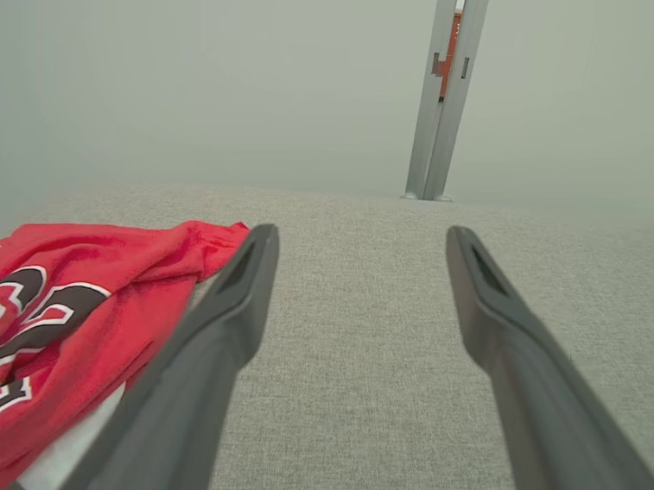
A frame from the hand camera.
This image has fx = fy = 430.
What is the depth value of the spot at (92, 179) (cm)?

80.9

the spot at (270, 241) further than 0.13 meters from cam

No

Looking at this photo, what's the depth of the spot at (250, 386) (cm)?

25.9

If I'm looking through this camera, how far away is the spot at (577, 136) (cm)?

75.3

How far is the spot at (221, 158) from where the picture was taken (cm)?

78.9

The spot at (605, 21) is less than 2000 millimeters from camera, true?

Yes

